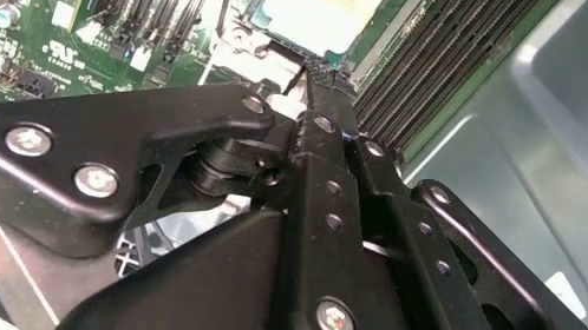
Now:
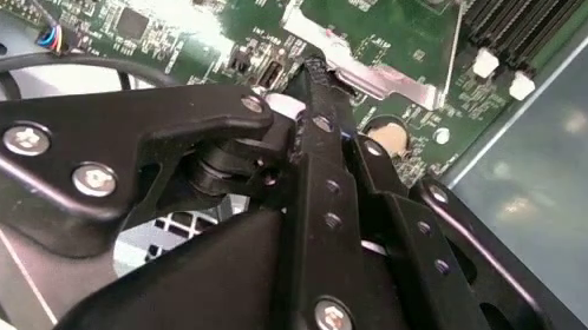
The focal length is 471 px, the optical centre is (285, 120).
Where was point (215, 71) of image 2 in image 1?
hidden
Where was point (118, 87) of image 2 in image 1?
hidden
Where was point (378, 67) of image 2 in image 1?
hidden
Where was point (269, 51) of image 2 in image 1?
hidden
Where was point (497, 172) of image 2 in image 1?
hidden
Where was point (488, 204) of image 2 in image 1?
hidden
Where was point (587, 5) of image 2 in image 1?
[449, 108]
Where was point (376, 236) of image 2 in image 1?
on the gripper
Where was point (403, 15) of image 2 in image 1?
hidden
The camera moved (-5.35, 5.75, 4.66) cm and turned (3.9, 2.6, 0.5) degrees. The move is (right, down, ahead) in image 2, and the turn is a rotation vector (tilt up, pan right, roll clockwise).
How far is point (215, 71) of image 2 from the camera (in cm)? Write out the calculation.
Same point in image 1: hidden, so can't triangulate
Depth ≈ 20.4 cm
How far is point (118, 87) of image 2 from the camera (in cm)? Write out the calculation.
Same point in image 1: hidden, so can't triangulate
Depth ≈ 21.9 cm
